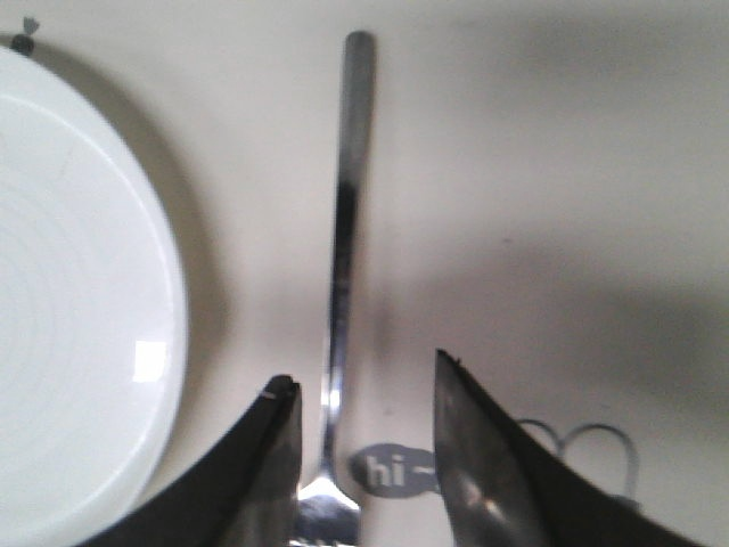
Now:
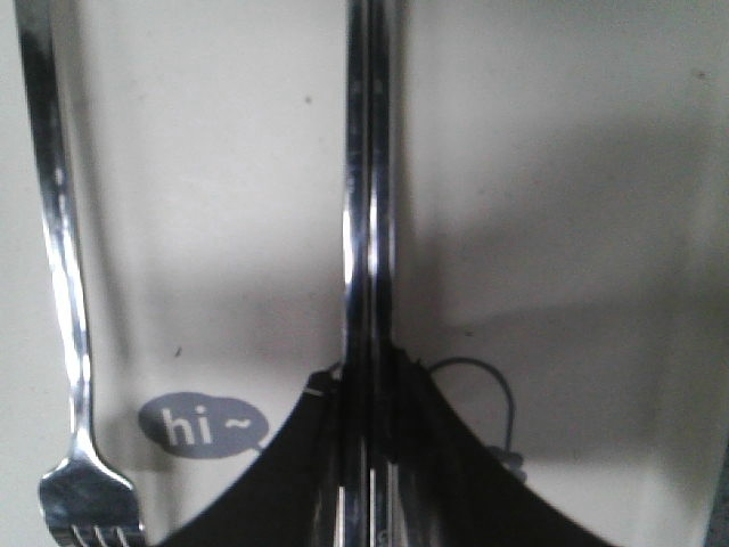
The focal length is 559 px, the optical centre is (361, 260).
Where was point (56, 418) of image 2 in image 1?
hidden
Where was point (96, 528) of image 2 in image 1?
[321, 541]
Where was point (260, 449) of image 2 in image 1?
[439, 492]
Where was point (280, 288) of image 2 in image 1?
[467, 368]
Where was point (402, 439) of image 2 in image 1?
on the gripper
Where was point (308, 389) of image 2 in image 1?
on the gripper
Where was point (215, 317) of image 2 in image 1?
[418, 386]
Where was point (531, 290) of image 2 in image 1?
[647, 378]
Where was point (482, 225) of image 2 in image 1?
[613, 331]
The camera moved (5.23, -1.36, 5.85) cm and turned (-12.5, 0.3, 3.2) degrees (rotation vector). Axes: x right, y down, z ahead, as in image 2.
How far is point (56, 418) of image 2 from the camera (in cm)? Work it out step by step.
In image 1: hidden, so can't triangulate
Estimated depth ≈ 14.0 cm
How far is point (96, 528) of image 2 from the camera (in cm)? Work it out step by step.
In image 1: (321, 541)
Lens distortion: small
With the camera's turn undone = (321, 541) rotated by (12.5, -0.3, -3.2) degrees = (333, 403)
Shift in x = 333 − 96 = 237 px
Pixels from centre = 333 − 361 = -28 px
Depth = (focal length × move right − pixels from centre × move ahead) / shift = (559 × 5.23 − (-28) × 5.85) / 237 = (2923.57 − (-163.8)) / 237 = 3087.37 / 237 = 13.0 cm
